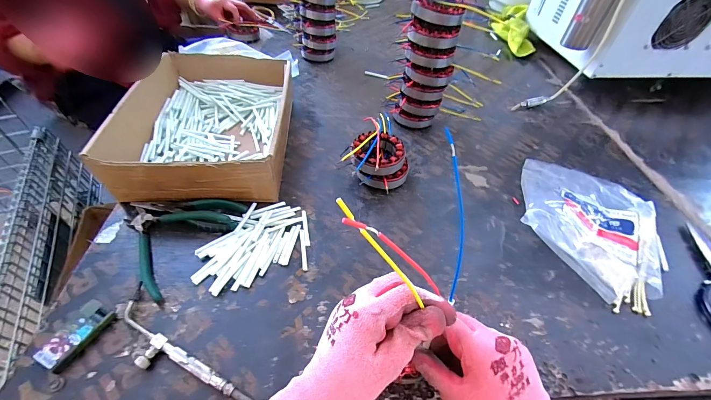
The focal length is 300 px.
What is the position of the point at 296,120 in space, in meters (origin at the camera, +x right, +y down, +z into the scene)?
(-0.121, -0.164, 0.623)

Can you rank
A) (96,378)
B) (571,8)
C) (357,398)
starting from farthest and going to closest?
(571,8)
(96,378)
(357,398)

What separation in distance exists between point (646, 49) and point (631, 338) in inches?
27.39

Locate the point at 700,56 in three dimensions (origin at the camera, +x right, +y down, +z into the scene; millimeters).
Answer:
(822, -342, 723)

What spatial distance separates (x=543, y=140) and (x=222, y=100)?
66.2 centimetres

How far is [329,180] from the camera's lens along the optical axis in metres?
0.514

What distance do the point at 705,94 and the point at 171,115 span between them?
1339 millimetres

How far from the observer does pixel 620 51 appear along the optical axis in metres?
0.696

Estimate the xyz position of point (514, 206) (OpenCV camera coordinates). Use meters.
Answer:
(0.267, 0.011, 0.507)

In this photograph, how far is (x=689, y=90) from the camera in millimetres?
832

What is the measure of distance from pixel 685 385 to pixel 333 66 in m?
0.834

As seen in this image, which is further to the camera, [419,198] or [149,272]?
[419,198]

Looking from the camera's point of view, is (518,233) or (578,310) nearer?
(578,310)

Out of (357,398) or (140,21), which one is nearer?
(357,398)

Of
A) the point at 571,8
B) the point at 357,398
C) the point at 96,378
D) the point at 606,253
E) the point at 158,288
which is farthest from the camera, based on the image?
the point at 571,8

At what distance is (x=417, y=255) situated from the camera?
429 mm

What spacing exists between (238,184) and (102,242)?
0.188 metres

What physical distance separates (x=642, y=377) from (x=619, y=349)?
0.099 ft

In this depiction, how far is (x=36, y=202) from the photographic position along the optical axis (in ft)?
2.401

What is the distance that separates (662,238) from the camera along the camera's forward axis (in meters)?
0.469

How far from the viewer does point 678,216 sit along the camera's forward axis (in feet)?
1.634

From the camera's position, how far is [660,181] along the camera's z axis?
1.845ft

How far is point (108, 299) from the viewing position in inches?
13.84
